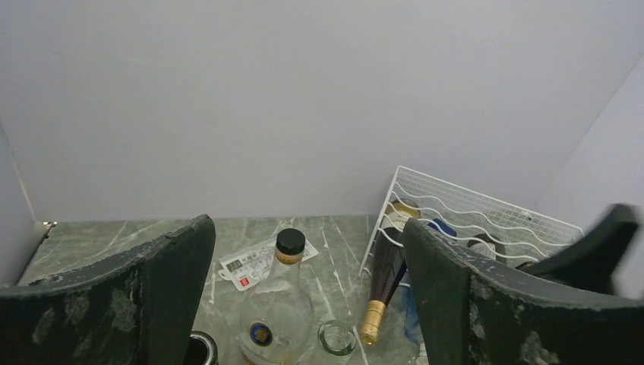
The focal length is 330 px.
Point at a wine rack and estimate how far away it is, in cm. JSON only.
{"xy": [533, 235], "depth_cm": 71.0}
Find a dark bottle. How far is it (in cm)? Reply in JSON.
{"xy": [389, 266], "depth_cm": 58.3}
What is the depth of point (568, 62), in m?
0.670
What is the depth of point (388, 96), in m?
0.621
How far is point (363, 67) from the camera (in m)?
0.578
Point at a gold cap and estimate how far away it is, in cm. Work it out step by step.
Pixel: (377, 308)
Edge pixels: (367, 343), (377, 301)
Size in pixels = √((377 − 367)² + (343 − 301)²) = 43 px
True size ≈ 6.4 cm
Distance from the camera = focal length × true size ÷ size in pixels = 330 × 6.4 ÷ 43 = 49.1 cm
